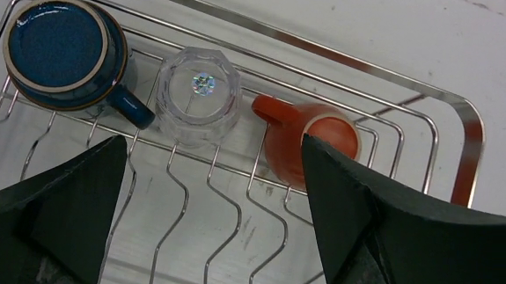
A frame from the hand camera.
Q: Scrolling through this picture from its lower end, which of the orange-red mug at (288, 147) or the upturned dark blue mug at (62, 54) do you come across first?
A: the orange-red mug
Q: In a left-right flipped copy of this picture, which side would the orange-red mug at (288, 147) be on relative to the upturned dark blue mug at (62, 54), left or right?
A: left
Q: Turn the picture a quarter turn counterclockwise: would the upturned dark blue mug at (62, 54) be below or above the orange-red mug at (288, 147)?
A: below
